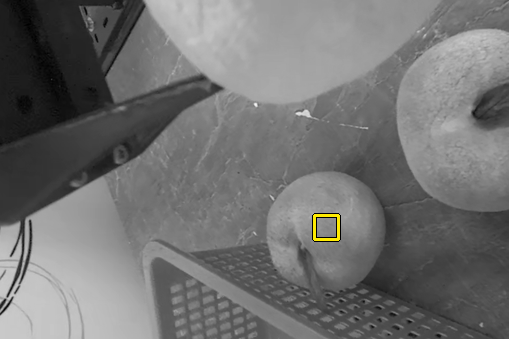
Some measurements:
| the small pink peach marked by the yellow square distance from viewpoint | 26cm |
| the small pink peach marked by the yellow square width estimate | 8cm |
